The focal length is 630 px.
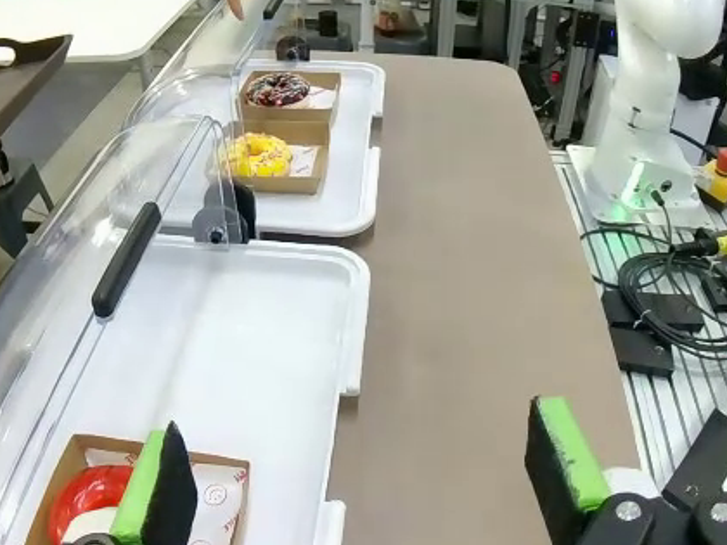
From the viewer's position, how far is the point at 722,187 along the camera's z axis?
1000 mm

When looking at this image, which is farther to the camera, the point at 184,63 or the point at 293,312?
the point at 184,63

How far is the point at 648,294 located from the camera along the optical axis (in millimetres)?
831

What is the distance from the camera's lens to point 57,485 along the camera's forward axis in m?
0.399

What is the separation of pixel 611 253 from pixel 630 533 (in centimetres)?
90.7

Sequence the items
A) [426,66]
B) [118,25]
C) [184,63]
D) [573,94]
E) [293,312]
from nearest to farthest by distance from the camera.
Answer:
[293,312] < [184,63] < [426,66] < [118,25] < [573,94]

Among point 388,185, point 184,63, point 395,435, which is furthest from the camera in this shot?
point 388,185

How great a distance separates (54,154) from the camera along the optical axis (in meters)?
2.475

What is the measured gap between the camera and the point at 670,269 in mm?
889

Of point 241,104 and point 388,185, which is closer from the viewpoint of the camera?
point 388,185

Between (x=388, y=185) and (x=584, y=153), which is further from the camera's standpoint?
(x=584, y=153)

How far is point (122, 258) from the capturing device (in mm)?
339

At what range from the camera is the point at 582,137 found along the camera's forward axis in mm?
2755

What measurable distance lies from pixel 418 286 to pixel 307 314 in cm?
12.0

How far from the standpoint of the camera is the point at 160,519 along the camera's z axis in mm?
109

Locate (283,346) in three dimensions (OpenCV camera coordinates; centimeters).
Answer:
(-7.1, 6.6, 55.3)

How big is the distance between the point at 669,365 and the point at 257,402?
1.742 feet

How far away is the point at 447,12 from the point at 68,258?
7.342ft

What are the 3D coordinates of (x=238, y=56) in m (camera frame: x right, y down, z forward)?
(-0.131, -0.230, 0.632)

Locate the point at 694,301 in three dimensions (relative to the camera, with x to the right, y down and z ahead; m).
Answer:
(0.483, 0.047, 0.828)

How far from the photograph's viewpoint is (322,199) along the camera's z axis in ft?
2.373

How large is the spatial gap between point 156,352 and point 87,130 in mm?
2487

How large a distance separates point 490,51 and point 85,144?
203.7cm
